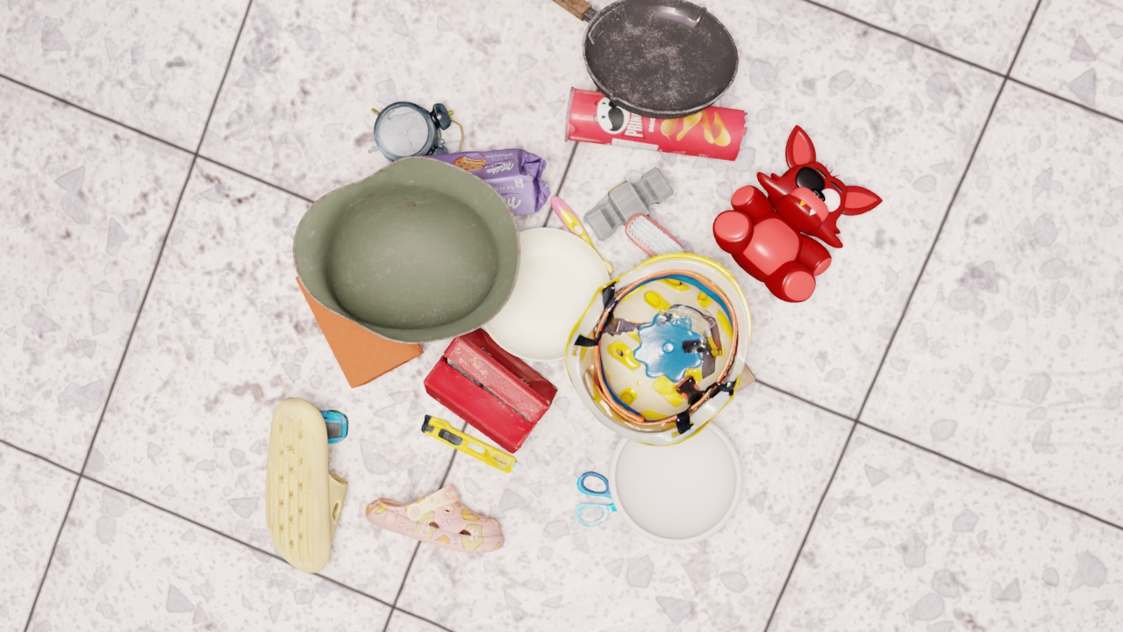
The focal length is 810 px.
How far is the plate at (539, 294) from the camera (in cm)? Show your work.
Edge pixels: (575, 235), (515, 356)
Physical size parallel to the image plane ≈ 18.3 cm
Size in pixels = √((575 − 515)² + (356 − 235)²) = 135 px
Distance from the camera = focal length × physical size ÷ size in pixels = 810 × 18.3 ÷ 135 = 109.8 cm
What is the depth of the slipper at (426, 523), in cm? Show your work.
Edge pixels: (369, 503), (504, 542)
Physical size parallel to the image plane ≈ 19.4 cm
Size in pixels = √((504 − 369)² + (542 − 503)²) = 141 px
Distance from the camera = focal length × physical size ÷ size in pixels = 810 × 19.4 ÷ 141 = 111.4 cm
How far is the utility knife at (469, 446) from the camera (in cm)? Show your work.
Edge pixels: (423, 421), (514, 466)
Physical size parallel to the image plane ≈ 14.4 cm
Size in pixels = √((514 − 423)² + (466 − 421)²) = 102 px
Distance from the camera = focal length × physical size ÷ size in pixels = 810 × 14.4 ÷ 102 = 114.4 cm
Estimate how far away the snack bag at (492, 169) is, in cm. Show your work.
Edge pixels: (445, 154), (535, 213)
Physical size parallel to the image plane ≈ 14.4 cm
Size in pixels = √((535 − 445)² + (213 − 154)²) = 108 px
Distance from the camera = focal length × physical size ÷ size in pixels = 810 × 14.4 ÷ 108 = 108.0 cm
